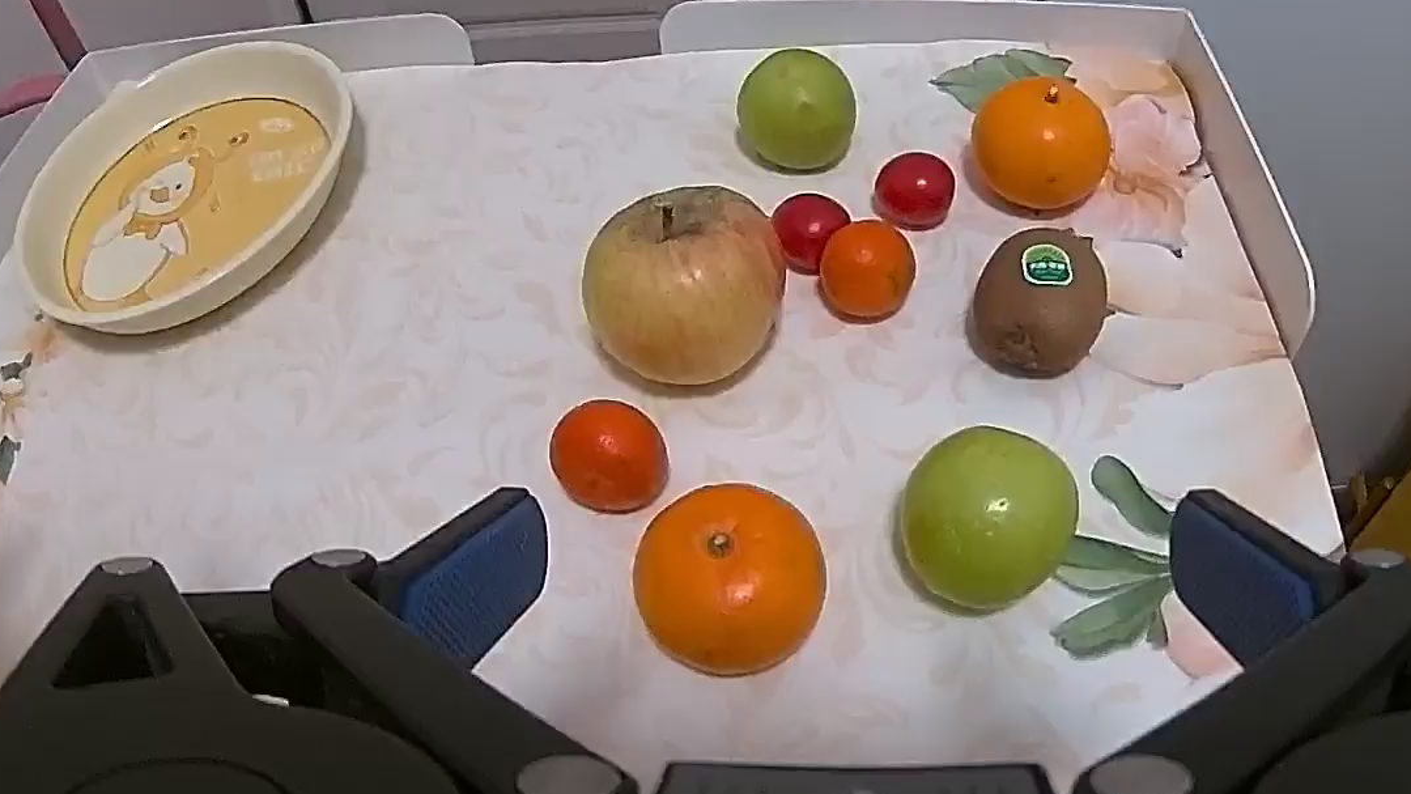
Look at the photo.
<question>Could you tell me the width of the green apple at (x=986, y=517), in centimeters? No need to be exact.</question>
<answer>That'd be about 5 cm.</answer>
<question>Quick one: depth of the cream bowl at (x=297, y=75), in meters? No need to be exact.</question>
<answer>Somewhere near 0.45 m.</answer>
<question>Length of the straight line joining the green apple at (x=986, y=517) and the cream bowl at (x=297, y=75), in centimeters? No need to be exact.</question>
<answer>Best guess: 42 cm.</answer>
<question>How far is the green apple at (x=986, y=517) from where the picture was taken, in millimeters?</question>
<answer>278 mm.</answer>
